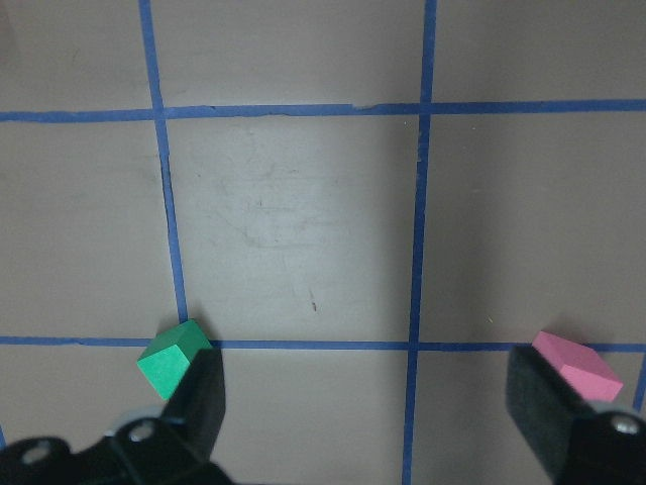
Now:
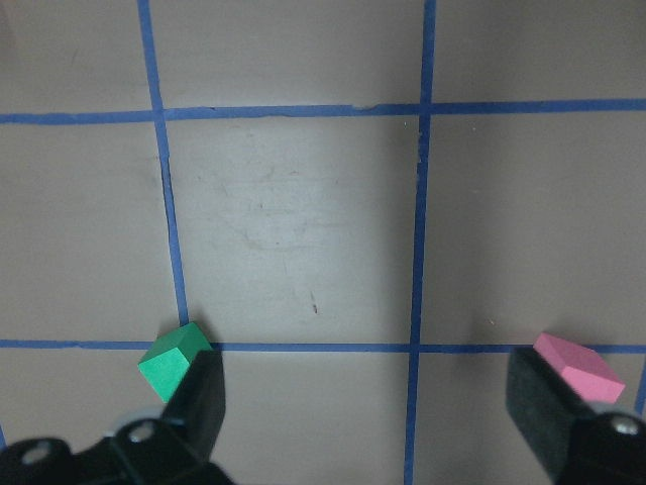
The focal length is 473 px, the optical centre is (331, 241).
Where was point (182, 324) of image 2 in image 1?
[181, 322]
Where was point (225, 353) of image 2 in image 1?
[225, 350]
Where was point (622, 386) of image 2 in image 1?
[620, 385]
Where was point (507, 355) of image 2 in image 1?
[506, 353]
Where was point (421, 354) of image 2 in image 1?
[420, 352]
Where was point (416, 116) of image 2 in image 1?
[416, 116]
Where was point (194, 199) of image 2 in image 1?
[194, 197]
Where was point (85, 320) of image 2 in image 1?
[84, 318]
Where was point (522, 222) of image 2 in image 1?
[521, 221]
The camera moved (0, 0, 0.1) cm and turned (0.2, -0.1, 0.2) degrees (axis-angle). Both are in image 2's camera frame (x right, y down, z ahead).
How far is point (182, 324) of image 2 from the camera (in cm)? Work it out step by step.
Match in image 1: (181, 322)
Lens distortion: small
Corrected for the turn = (181, 322) rotated by (-0.2, 0.1, -0.2) degrees = (182, 324)
Disparity in x = 182 - 182 = 0 px, too small to triangulate
Depth ≈ 49.0 cm
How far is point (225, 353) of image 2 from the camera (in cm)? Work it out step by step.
Match in image 1: (225, 350)
Lens distortion: small
Corrected for the turn = (225, 350) rotated by (-0.2, 0.1, -0.2) degrees = (226, 352)
Disparity in x = 226 - 225 = 1 px, too small to triangulate
Depth ≈ 49.9 cm
